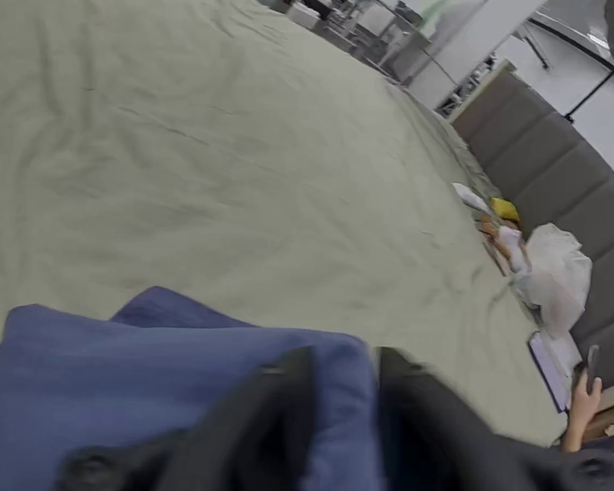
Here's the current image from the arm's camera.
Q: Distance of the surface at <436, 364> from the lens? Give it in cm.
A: 30.4 centimetres
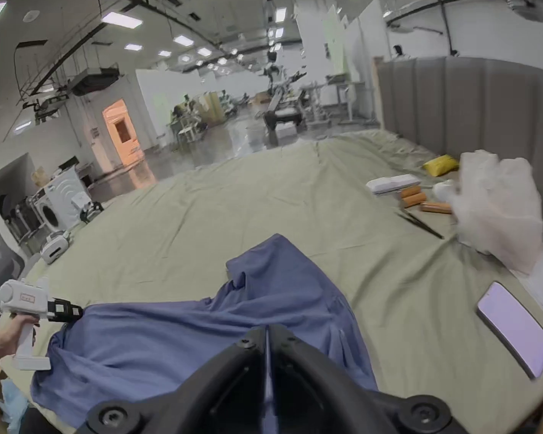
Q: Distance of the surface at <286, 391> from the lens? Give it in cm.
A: 7.1 centimetres
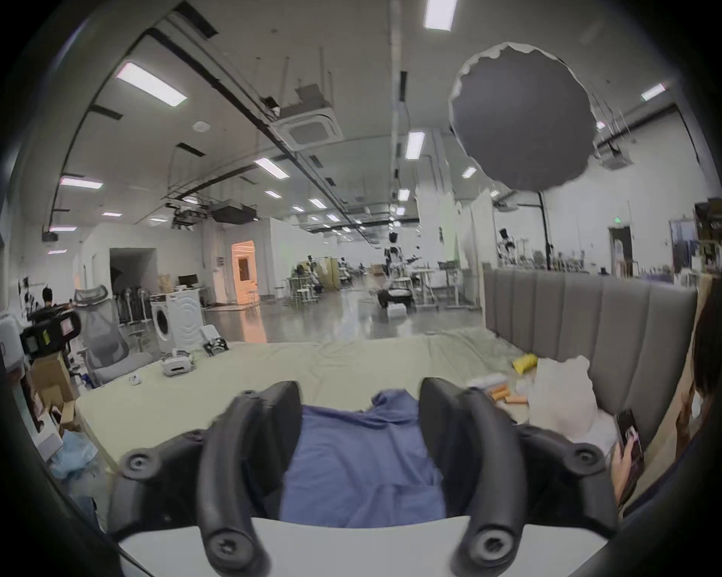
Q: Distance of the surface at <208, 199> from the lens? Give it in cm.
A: 611.0 centimetres
